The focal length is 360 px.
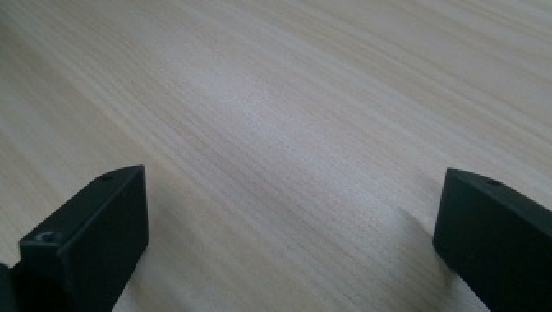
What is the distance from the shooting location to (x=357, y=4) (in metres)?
0.157

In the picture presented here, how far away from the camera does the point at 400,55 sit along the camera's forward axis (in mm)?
144

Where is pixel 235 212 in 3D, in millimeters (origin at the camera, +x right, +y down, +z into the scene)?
(-13, 17, 110)

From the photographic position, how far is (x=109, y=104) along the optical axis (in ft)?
0.412

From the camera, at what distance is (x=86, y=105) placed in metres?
0.125

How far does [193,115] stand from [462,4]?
0.417ft

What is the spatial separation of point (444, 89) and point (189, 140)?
95 mm

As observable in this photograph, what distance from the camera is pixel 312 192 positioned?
114 millimetres

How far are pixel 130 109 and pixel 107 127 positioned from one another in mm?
10

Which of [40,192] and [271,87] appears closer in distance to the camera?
[40,192]

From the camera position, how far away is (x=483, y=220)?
7.8 centimetres

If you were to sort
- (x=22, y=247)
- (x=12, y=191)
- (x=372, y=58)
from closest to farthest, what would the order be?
1. (x=22, y=247)
2. (x=12, y=191)
3. (x=372, y=58)

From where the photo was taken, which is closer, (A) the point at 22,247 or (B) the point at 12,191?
(A) the point at 22,247

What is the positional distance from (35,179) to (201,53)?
74 millimetres

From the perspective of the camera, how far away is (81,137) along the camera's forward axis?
11.9 cm

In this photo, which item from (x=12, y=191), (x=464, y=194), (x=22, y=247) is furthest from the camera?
(x=12, y=191)

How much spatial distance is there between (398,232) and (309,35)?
0.084m

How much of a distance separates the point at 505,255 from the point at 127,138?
0.110m

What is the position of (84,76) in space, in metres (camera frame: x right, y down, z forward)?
(-0.073, -0.030, 0.131)

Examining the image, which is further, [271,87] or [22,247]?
[271,87]

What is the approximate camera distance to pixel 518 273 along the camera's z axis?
7.0cm

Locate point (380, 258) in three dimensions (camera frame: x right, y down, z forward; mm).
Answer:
(30, 30, 106)

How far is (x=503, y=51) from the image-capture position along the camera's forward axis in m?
0.147
